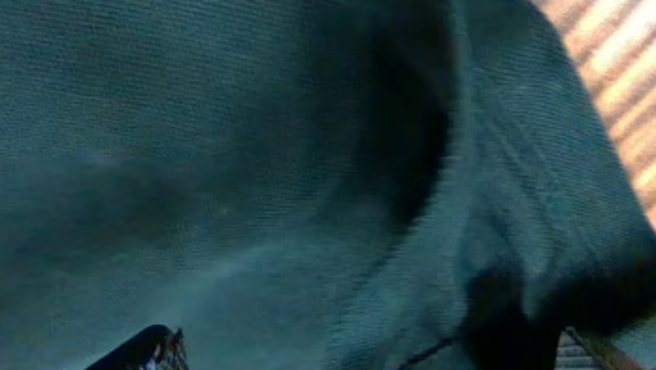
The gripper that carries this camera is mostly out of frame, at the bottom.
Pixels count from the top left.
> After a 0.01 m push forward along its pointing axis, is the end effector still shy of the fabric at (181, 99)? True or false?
True.
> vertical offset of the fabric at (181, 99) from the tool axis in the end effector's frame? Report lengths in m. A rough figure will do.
Up 0.03 m.
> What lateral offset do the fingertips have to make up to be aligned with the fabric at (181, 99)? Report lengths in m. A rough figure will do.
Left 0.03 m.
